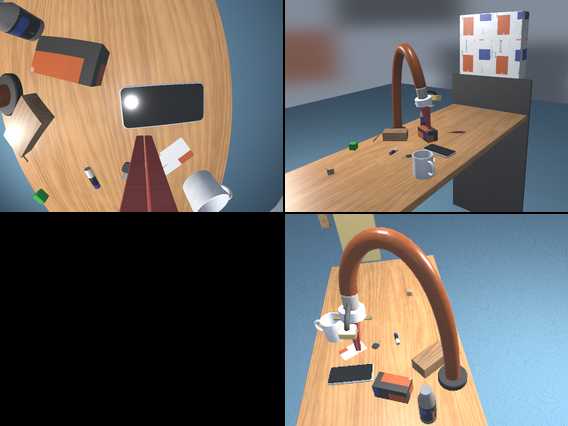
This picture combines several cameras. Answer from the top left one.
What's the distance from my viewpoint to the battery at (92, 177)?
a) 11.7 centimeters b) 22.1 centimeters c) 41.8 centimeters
b
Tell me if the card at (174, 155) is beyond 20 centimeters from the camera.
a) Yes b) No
a
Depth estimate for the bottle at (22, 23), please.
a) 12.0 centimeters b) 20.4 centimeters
a
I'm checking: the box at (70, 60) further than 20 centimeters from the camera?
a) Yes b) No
b
